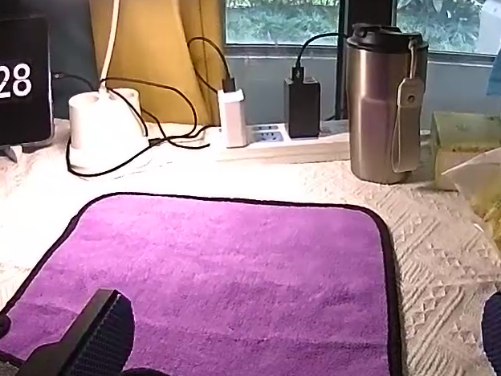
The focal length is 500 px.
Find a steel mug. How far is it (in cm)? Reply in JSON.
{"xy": [387, 112], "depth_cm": 50.4}
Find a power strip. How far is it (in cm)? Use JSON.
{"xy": [291, 145], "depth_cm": 58.0}
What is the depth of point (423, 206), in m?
0.50
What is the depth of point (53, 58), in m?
0.62
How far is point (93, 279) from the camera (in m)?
0.36
